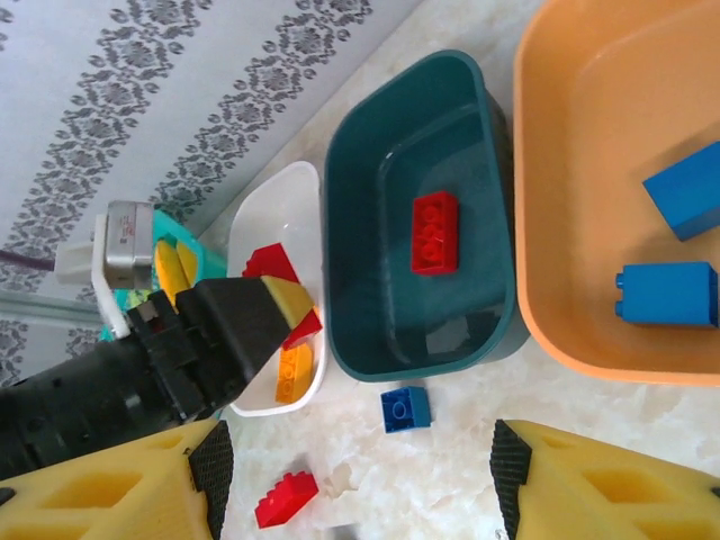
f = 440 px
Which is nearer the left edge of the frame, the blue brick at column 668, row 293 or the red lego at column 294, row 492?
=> The red lego
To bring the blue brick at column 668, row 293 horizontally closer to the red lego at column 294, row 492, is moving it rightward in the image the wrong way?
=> Yes
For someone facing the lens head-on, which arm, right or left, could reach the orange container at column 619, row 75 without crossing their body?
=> Left
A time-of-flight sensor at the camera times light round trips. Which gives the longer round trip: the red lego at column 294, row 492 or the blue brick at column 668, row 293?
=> The red lego
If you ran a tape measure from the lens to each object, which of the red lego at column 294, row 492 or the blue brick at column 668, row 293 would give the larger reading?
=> The red lego
